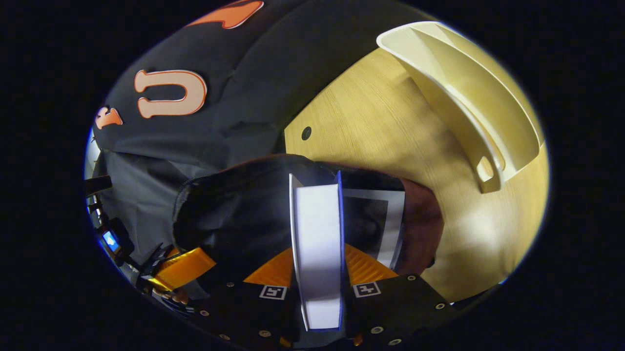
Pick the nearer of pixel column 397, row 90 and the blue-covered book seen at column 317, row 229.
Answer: the blue-covered book seen at column 317, row 229
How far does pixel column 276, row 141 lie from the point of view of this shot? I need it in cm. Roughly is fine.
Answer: 65 cm
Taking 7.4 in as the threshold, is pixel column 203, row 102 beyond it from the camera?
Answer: yep
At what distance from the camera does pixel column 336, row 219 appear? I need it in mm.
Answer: 112 mm
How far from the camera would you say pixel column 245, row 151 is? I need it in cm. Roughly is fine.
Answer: 61 cm
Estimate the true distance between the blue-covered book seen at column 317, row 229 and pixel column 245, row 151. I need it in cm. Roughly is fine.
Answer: 61 cm
